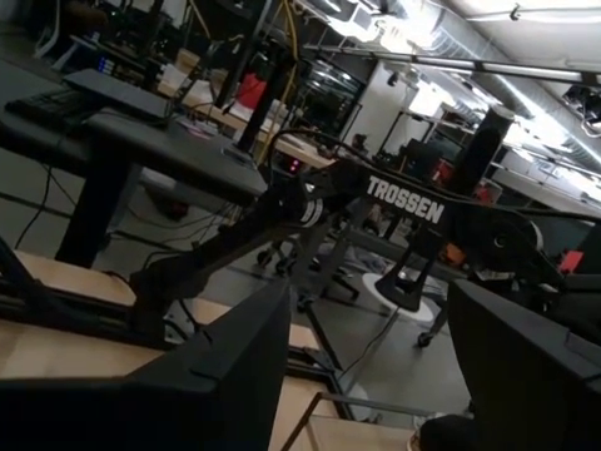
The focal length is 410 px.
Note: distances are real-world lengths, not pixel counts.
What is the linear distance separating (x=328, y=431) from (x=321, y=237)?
7.802 feet

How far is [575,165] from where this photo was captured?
5111 millimetres

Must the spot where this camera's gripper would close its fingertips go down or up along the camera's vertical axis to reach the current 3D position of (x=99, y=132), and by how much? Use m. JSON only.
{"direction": "up", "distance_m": 0.228}

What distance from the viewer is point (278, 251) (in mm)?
3317

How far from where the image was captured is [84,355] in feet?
2.02

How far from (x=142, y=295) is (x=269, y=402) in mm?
631

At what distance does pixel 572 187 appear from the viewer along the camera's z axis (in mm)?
5214

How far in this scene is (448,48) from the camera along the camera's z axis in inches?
189.19

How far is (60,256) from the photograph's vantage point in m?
1.06

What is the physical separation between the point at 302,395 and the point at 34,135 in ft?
2.59

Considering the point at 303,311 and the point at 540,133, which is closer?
the point at 303,311

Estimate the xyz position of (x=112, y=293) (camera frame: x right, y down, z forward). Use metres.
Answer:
(-0.340, 0.124, 0.763)

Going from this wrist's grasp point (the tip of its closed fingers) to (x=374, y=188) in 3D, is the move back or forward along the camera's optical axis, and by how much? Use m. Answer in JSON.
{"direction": "forward", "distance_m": 0.338}

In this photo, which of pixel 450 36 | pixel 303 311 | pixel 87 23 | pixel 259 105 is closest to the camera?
pixel 259 105

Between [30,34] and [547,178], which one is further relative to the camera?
[547,178]

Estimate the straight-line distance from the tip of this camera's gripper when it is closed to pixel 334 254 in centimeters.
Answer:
270.0

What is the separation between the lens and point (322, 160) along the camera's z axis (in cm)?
265.7

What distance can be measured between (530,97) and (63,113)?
5248 mm

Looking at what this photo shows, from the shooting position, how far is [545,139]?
5.24 metres

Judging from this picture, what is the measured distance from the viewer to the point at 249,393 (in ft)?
0.24

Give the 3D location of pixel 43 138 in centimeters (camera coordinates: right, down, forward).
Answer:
(-56.1, -19.0, 93.0)

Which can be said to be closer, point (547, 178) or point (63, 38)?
point (63, 38)

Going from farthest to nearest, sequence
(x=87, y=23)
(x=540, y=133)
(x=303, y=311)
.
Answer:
(x=540, y=133) > (x=87, y=23) > (x=303, y=311)

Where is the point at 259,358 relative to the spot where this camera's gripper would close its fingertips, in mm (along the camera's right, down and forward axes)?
(-26, 6, -30)

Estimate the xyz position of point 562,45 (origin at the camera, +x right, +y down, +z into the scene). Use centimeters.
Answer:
(274.0, -187.9, 404.1)

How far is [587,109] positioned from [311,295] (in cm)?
417.2

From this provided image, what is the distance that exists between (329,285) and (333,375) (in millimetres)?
2640
